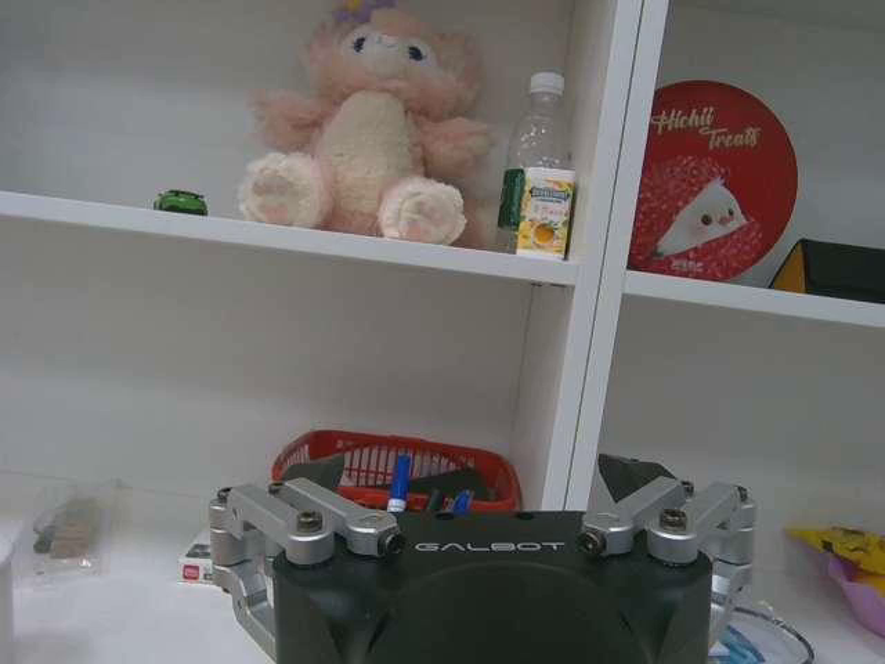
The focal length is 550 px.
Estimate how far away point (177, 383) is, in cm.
69.5
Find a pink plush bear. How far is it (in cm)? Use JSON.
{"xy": [367, 148], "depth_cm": 53.0}
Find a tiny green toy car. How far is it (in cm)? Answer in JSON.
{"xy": [170, 201], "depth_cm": 47.6}
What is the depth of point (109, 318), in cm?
68.8
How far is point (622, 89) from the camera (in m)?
0.417
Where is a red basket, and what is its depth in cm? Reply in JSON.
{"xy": [369, 455], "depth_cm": 69.2}
